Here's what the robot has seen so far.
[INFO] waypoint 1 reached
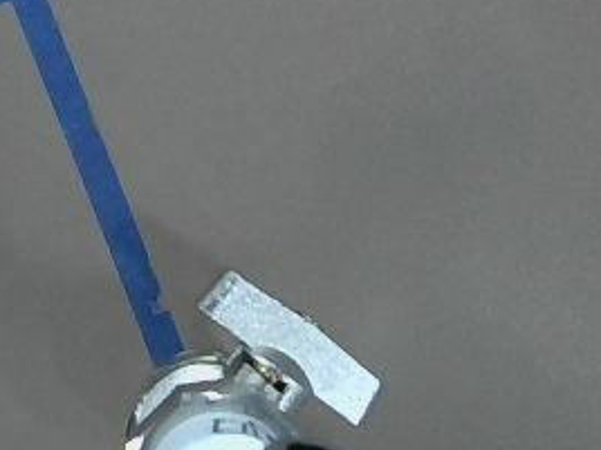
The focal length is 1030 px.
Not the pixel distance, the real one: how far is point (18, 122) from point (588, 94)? 16.6 cm
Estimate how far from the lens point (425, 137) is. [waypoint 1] 30.6 cm
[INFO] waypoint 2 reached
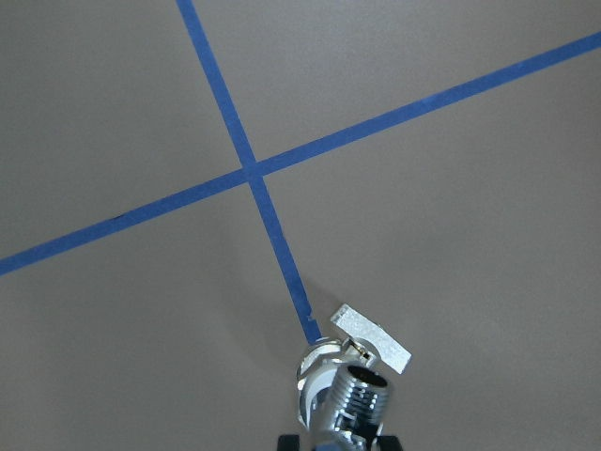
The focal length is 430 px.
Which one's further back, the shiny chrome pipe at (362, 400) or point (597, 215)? point (597, 215)
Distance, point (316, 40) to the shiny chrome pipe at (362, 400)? 23.5 cm
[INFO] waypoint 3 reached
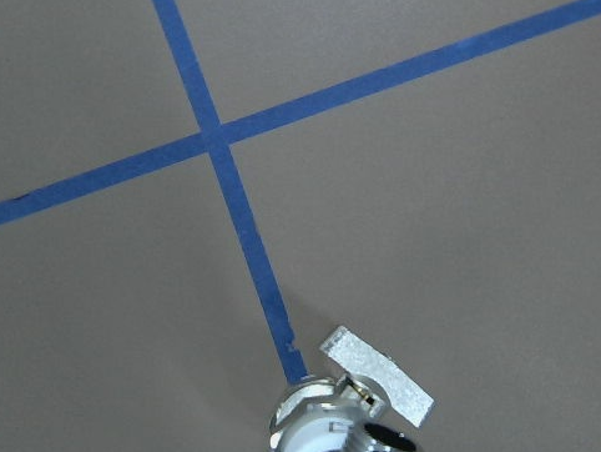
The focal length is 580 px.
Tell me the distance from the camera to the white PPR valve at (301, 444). 18.1 cm
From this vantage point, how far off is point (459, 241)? 26.7 cm
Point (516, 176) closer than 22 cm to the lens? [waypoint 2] no
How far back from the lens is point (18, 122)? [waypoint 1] 29.0 cm
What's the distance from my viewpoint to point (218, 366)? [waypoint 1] 27.1 cm
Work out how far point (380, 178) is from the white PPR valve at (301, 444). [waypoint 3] 13.1 cm
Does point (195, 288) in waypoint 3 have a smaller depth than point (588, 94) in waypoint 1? yes
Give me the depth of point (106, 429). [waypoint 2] 28.1 cm
